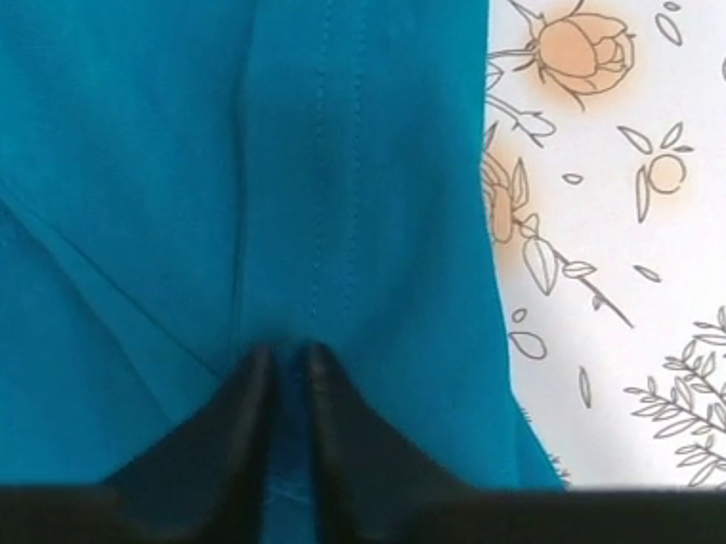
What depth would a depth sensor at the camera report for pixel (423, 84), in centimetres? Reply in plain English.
In camera coordinates, pixel (423, 84) has a depth of 14.0 cm.

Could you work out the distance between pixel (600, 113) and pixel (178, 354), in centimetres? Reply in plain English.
From pixel (600, 113) to pixel (178, 354) it is 9.7 cm.

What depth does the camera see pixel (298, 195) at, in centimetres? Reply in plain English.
Measured from the camera, pixel (298, 195) is 14.2 cm away.

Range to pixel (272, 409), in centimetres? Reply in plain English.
Pixel (272, 409) has a depth from the camera of 12.4 cm.

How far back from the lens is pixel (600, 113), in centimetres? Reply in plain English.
The z-distance from the camera to pixel (600, 113) is 15.4 cm.

